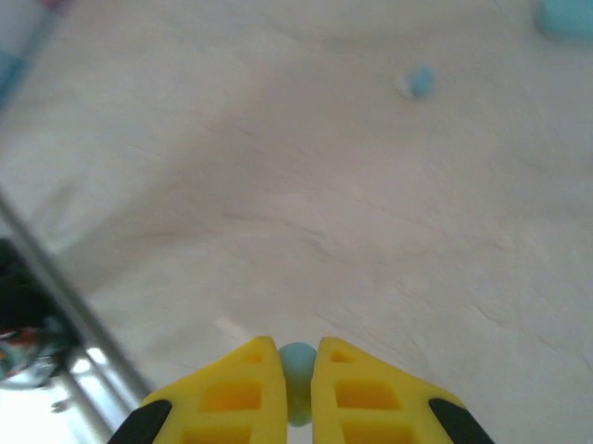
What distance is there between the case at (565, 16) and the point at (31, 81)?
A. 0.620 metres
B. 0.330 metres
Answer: A
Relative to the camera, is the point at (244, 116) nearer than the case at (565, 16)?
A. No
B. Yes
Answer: A
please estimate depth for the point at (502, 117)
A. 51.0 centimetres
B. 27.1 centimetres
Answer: B
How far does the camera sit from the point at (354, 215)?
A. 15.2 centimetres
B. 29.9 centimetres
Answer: B
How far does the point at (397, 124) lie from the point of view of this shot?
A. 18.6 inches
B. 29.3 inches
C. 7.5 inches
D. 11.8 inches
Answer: D
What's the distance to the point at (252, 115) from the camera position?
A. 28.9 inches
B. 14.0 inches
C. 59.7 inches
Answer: B
